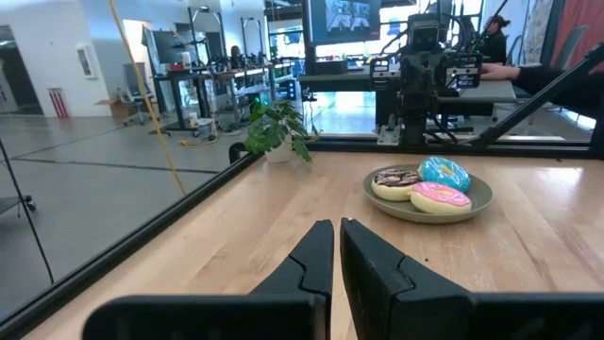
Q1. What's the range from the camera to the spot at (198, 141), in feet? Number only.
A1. 12.1

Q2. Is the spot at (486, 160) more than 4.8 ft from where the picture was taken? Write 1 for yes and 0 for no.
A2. 0

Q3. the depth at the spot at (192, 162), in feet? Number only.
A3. 9.9

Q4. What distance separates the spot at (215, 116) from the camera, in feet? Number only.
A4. 12.5

